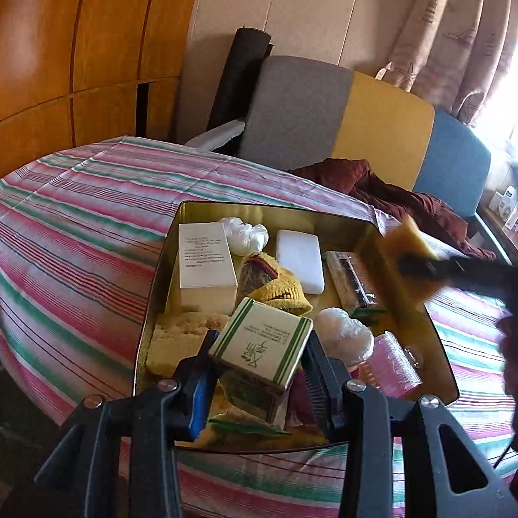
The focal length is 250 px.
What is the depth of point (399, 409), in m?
0.068
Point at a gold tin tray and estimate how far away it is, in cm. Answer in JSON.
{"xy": [338, 233], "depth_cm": 36.0}
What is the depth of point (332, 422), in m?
0.066
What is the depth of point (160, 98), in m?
0.975
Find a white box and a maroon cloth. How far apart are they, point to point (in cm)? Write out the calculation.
White box: at (207, 278), depth: about 21.6 cm
Maroon cloth: at (349, 177), depth: about 61.0 cm
Offset in the image plane: about 37.6 cm
Depth offset = 61.0 - 21.6 = 39.4 cm
Straight-line distance = sqrt(offset in the image plane^2 + depth offset^2) = sqrt(37.6^2 + 39.4^2) = 54.5 cm
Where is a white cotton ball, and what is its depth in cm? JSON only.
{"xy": [345, 337], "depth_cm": 21.0}
